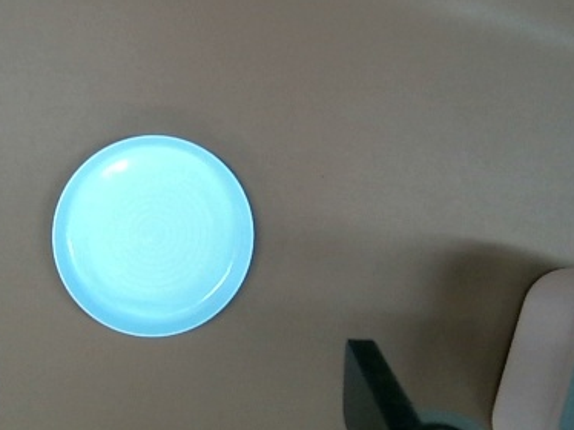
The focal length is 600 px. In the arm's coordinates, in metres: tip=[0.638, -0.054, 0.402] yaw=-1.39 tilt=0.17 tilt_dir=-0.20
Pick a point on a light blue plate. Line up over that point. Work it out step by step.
Light blue plate: pixel (151, 237)
Where the gripper would land: (168, 245)
Error right in the image ≈ -0.016 m
Error up in the image ≈ 0.008 m
Image right, in the arm's axes = (cos(yaw), sin(yaw)) = (cos(-1.39), sin(-1.39)) = (0.180, -0.984)
Image up, in the arm's axes = (-sin(yaw), cos(yaw)) = (0.984, 0.180)
Move = error right × image right + error up × image up = -0.016 × (0.180, -0.984) + 0.008 × (0.984, 0.180) = (0.005, 0.017) m
Target = tip + move = (0.638, -0.054) + (0.005, 0.017) = (0.643, -0.037) m
Distance to move = √(0.005² + 0.017²) = 0.018 m
Lined up before moving (within 0.02 m)? 0.018 < 0.02, so yes
